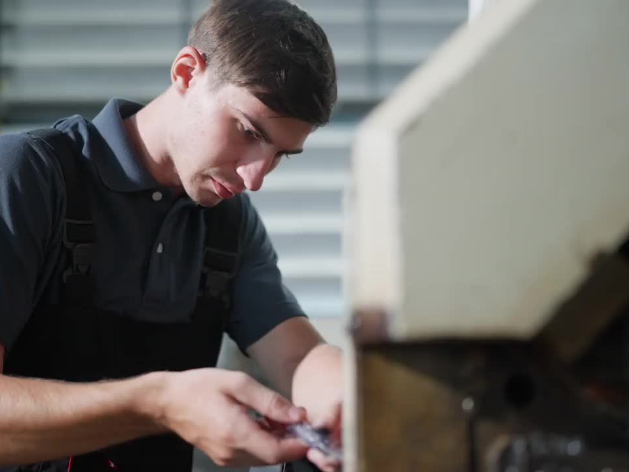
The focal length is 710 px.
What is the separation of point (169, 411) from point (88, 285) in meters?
0.44

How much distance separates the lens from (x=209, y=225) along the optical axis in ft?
4.19

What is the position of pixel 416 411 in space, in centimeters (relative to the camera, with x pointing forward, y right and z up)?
(45, 6, -11)

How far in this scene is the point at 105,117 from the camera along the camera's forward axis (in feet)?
4.09

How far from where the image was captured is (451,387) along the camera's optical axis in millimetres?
458

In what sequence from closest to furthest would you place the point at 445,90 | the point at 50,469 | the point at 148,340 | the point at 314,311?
the point at 445,90
the point at 50,469
the point at 148,340
the point at 314,311

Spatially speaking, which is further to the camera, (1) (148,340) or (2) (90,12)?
(2) (90,12)

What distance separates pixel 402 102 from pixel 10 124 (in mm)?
2379

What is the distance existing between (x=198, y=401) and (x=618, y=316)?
42 centimetres

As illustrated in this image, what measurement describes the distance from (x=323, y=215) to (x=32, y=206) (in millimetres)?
1650

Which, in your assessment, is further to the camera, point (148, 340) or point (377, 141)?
point (148, 340)

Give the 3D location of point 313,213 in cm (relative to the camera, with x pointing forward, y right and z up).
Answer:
(259, 0, 8)

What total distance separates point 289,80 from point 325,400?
18.8 inches

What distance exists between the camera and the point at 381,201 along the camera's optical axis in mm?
463

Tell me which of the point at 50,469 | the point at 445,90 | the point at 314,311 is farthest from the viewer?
the point at 314,311

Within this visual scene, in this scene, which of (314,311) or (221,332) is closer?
(221,332)

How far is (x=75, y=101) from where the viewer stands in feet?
8.25

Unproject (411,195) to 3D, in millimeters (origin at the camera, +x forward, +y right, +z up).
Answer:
(448, 61, 25)

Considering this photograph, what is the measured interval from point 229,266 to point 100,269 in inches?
8.9

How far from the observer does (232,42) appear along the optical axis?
1099 millimetres

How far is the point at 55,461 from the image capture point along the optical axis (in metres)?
1.02

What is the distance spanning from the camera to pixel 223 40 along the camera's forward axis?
111 centimetres

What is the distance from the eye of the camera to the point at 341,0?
2.64 metres
